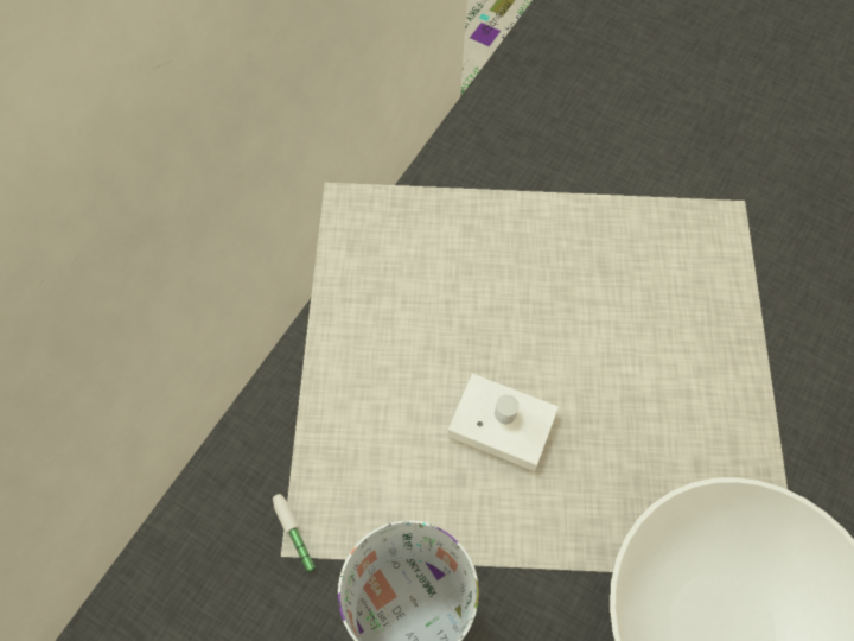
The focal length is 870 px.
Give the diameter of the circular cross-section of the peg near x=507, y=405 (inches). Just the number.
0.6

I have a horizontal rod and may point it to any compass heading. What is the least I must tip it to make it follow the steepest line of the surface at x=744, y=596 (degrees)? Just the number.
0

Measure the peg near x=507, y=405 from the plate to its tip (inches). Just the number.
0.6

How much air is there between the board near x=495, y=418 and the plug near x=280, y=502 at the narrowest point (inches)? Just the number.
4.6

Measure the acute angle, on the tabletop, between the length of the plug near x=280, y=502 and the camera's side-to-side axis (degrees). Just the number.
62

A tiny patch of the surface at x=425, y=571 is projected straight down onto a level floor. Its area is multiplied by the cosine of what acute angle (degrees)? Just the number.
0

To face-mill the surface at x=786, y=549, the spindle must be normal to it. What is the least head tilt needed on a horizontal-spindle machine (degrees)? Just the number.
40

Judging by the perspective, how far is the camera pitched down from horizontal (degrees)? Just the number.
63

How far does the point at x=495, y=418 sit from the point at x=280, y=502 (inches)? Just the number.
6.1

